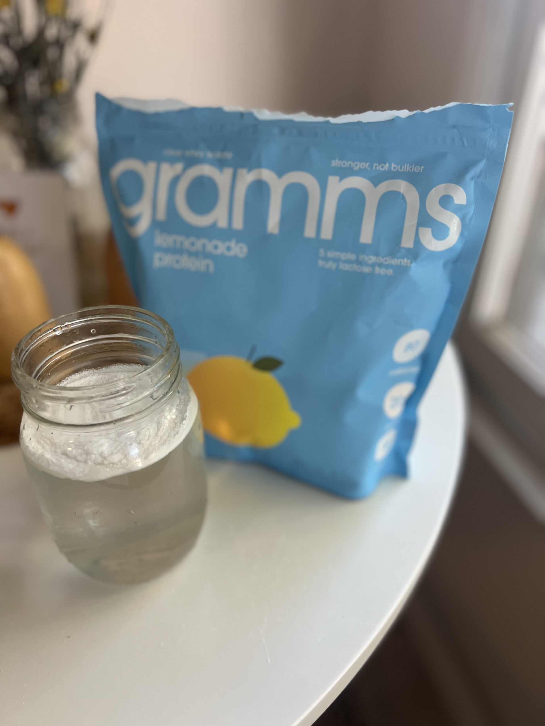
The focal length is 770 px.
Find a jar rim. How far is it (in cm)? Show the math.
Location: (91, 389)
Edges: (12, 373), (173, 335)
Span in the image = sqrt((173 - 12)^2 + (373 - 335)^2) = 165 px
True span ≈ 7.3 cm
Distance = focal length * true span / span in the image = 770 * 7.3 / 165 = 34.1 cm
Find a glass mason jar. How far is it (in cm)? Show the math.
Location: (112, 441)
Edges: (83, 310), (142, 580)
Span in the image = sqrt((142 - 83)^2 + (580 - 310)^2) = 276 px
True span ≈ 12.8 cm
Distance = focal length * true span / span in the image = 770 * 12.8 / 276 = 35.7 cm
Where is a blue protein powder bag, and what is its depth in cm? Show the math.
Location: (303, 267)
Edges: (172, 101), (405, 473)
Span in the image = sqrt((405 - 172)^2 + (473 - 101)^2) = 439 px
True span ≈ 22.8 cm
Distance = focal length * true span / span in the image = 770 * 22.8 / 439 = 40.0 cm
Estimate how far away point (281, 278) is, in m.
0.396
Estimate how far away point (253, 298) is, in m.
0.406
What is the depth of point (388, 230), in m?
0.372
